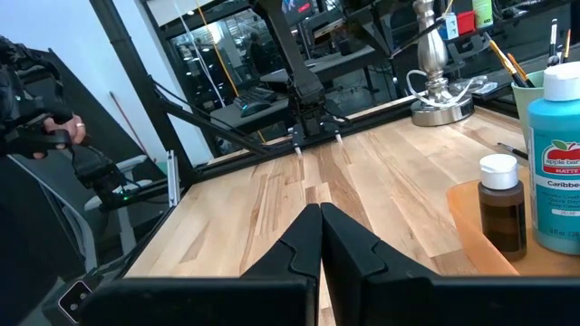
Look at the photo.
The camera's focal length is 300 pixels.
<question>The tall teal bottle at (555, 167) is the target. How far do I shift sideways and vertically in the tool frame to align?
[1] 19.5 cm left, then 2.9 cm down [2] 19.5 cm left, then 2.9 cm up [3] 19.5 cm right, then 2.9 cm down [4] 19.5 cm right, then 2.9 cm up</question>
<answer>[3] 19.5 cm right, then 2.9 cm down</answer>
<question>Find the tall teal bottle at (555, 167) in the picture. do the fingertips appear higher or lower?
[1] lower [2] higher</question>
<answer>[1] lower</answer>
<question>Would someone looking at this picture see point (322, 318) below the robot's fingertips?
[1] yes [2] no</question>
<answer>[1] yes</answer>
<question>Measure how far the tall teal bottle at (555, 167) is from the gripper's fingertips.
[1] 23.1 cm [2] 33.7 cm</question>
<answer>[1] 23.1 cm</answer>
